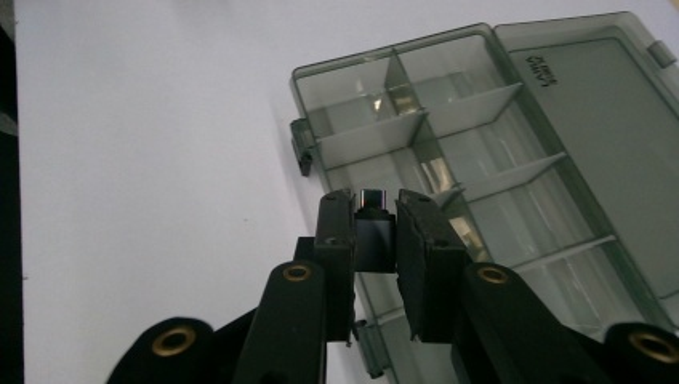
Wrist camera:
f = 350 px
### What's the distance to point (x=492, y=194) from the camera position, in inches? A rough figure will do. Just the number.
9

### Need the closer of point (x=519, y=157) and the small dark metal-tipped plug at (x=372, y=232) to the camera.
small dark metal-tipped plug at (x=372, y=232)

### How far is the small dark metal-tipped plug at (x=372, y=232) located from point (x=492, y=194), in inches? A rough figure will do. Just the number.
6

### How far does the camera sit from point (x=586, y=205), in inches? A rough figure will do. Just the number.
7

